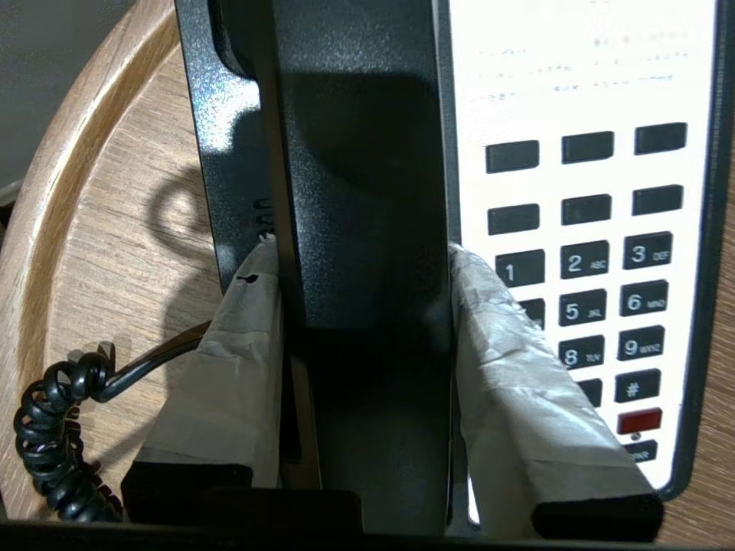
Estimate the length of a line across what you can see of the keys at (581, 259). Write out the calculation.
Physical size ≈ 1.5 cm
Edges: (560, 262), (608, 256)
Size in pixels = √((608 - 560)² + (262 - 256)²) = 48 px
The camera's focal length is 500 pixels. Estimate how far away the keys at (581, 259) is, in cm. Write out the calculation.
Distance from the camera = focal length · physical size / size in pixels = 500 · 1.5 / 48 = 15.6 cm
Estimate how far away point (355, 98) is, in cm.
8.3
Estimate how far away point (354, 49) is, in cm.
8.2
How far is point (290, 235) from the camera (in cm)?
8.7
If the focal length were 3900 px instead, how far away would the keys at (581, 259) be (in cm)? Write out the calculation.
Distance from the camera = focal length · physical size / size in pixels = 3900 · 1.5 / 48 = 121.9 cm
